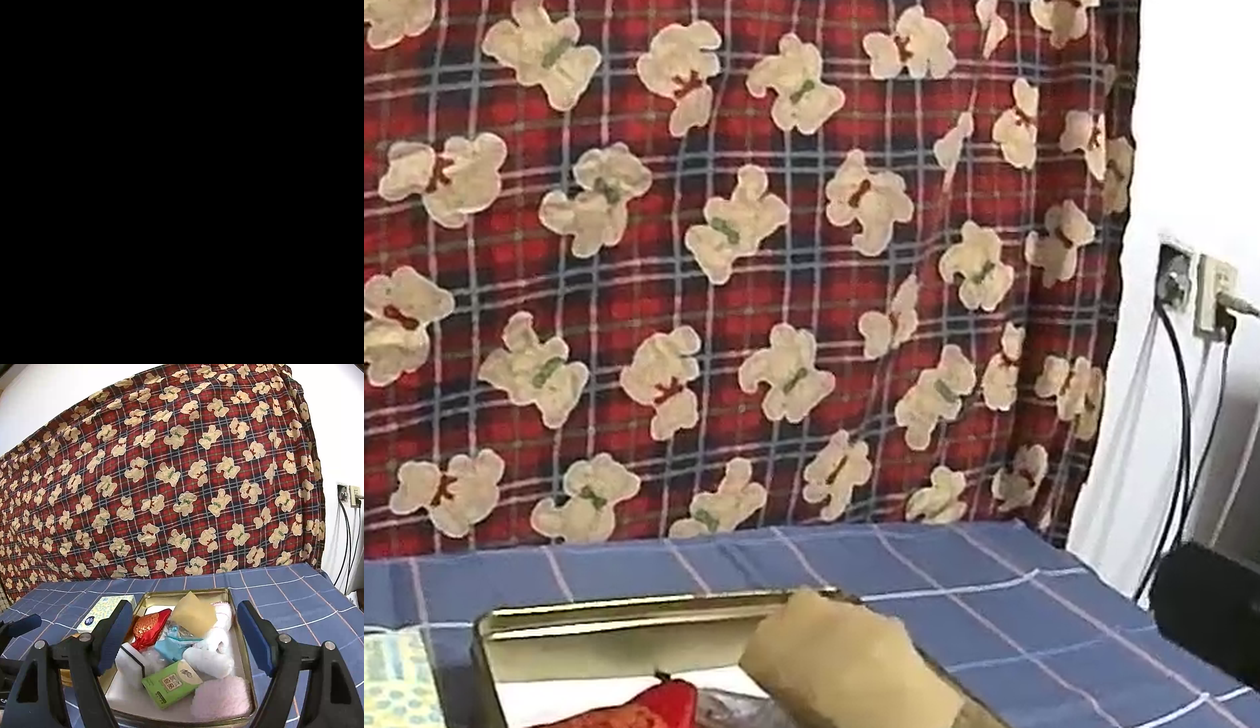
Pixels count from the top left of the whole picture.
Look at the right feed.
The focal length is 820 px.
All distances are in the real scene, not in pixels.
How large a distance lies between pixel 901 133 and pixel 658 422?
0.290 metres

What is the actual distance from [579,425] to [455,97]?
0.233 metres

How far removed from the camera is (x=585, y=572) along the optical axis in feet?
1.615

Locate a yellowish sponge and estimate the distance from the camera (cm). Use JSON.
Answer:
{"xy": [849, 683], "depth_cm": 25.7}

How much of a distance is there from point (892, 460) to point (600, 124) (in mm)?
352

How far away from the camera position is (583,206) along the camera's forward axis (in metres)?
0.493

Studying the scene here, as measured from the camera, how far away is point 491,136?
0.451m

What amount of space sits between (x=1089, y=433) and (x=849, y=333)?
0.288 metres

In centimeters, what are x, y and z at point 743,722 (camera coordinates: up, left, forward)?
(-13.3, 2.2, 28.4)

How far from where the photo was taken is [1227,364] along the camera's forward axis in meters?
0.897

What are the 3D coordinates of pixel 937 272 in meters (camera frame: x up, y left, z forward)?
(0.077, -0.104, 0.668)

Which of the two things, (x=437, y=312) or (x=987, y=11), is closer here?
(x=437, y=312)

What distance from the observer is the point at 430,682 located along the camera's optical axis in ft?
0.842

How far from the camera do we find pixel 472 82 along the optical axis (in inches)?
17.26

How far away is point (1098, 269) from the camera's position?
0.715m

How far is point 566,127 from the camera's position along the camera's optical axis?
476mm

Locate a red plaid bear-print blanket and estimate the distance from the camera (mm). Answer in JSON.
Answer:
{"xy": [376, 149], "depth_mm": 411}

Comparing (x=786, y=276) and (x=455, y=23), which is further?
(x=786, y=276)

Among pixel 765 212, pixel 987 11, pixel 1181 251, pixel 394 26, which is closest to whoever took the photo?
pixel 394 26
